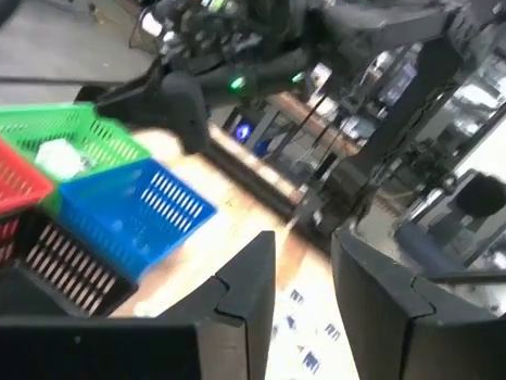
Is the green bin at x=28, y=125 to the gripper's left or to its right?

left

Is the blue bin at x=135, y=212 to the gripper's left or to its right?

left

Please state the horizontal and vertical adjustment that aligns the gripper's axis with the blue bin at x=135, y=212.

left by 182 mm, down by 120 mm

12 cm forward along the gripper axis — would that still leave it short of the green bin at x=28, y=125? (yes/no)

yes

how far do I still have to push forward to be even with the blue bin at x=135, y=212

298 mm

